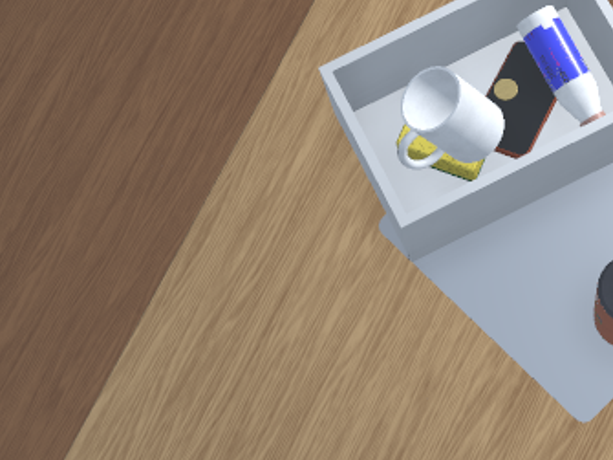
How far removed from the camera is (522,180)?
1.44 meters

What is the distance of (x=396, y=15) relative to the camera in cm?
161.9

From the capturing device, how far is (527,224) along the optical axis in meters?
1.51

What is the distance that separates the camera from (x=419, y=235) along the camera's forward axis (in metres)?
1.46

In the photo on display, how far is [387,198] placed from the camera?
142.2 cm

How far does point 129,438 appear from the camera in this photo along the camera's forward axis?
1.51 meters

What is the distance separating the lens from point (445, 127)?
1.41 meters

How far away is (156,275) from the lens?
2.42 meters

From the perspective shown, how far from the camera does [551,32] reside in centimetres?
148.8
